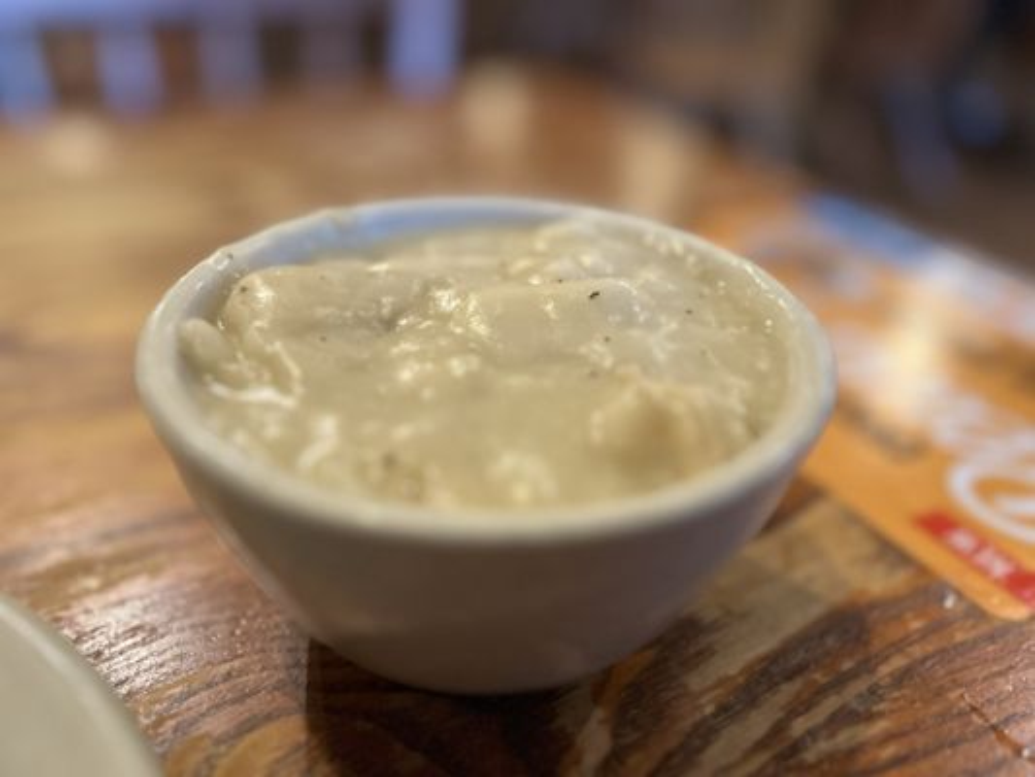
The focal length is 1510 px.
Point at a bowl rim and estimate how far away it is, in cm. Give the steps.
Location: (472, 523)
Opposite edges: (134, 371), (822, 424)
Apparent size = √((822 − 134)² + (424 − 371)²) = 690 px
Actual size ≈ 11.2 cm
Distance = focal length × actual size ÷ apparent size = 1510 × 11.2 ÷ 690 = 24.5 cm
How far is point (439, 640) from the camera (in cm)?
25.2
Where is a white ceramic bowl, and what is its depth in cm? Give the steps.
Location: (468, 560)
Opposite edges: (154, 426), (725, 554)
Apparent size = √((725 − 154)² + (554 − 426)²) = 585 px
Actual size ≈ 9.5 cm
Distance = focal length × actual size ÷ apparent size = 1510 × 9.5 ÷ 585 = 24.5 cm
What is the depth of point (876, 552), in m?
0.33
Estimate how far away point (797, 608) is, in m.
0.31
